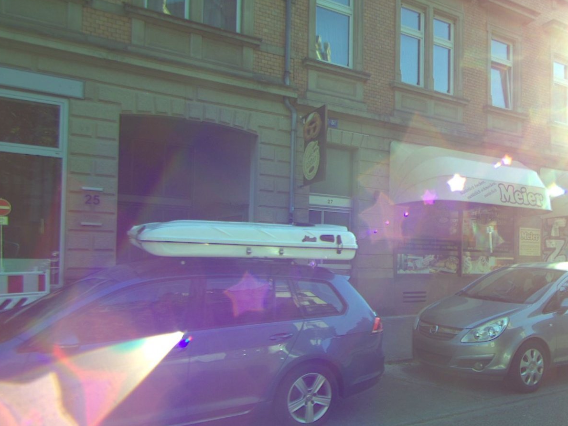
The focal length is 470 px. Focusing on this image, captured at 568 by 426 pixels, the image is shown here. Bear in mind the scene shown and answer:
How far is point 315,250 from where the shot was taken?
4352 mm

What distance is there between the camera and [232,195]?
1112cm

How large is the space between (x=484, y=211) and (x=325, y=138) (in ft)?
20.1

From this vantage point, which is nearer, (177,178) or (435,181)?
(435,181)

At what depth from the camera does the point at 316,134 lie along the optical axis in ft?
30.2

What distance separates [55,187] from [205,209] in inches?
173

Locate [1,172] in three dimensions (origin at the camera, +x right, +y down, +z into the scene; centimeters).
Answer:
(-678, -91, 1243)

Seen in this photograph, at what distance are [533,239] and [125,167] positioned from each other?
1129 centimetres

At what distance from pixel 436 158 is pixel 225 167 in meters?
4.96

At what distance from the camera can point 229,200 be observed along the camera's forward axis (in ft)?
36.9

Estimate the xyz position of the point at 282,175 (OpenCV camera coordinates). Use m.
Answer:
(0.00, -0.74, 9.70)

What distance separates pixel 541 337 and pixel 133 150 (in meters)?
11.3

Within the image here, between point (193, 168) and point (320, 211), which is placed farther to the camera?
point (193, 168)

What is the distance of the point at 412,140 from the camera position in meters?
11.2

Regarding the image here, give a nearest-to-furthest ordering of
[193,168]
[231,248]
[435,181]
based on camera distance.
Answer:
[231,248]
[435,181]
[193,168]

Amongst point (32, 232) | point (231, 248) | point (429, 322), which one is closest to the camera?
point (231, 248)

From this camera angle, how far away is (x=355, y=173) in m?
10.4

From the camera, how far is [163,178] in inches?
518

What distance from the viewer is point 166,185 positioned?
13.1 metres

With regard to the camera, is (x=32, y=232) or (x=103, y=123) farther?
(x=103, y=123)

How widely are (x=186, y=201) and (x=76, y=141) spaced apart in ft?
16.8

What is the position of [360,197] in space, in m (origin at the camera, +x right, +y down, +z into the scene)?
(1.72, -0.33, 10.44)

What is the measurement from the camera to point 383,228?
10.6 meters
